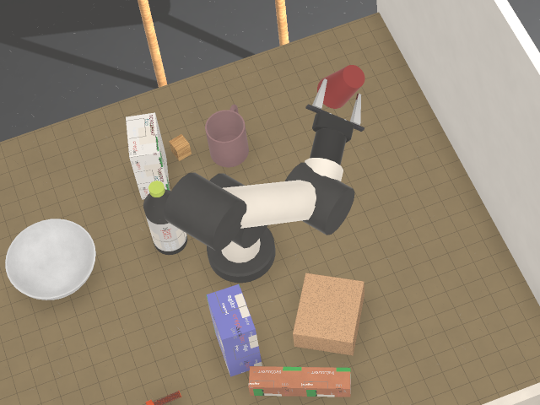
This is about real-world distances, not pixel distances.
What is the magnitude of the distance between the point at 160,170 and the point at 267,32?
1539 millimetres

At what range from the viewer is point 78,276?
2.732 metres

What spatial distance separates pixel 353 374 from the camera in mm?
2584

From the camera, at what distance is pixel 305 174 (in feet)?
8.641

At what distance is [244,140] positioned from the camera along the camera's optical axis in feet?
9.208

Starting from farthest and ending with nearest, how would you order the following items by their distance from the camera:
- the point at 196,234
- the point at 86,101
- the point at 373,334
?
the point at 86,101, the point at 373,334, the point at 196,234

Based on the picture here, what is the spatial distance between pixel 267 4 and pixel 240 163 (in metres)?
1.500

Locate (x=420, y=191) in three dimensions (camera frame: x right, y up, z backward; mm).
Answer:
(311, 23, -2786)

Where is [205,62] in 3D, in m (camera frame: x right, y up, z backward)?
(-0.198, 0.429, -4.147)

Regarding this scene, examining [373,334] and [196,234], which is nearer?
[196,234]

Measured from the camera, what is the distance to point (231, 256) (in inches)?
105.31

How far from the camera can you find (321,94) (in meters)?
2.725

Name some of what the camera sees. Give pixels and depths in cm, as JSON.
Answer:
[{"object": "block", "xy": [180, 147], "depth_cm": 283.9}]

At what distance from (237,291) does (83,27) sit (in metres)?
1.961

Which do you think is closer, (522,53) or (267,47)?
(522,53)

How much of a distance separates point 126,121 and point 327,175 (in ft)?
1.396

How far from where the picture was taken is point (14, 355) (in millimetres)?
2657

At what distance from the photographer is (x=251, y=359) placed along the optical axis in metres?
2.567
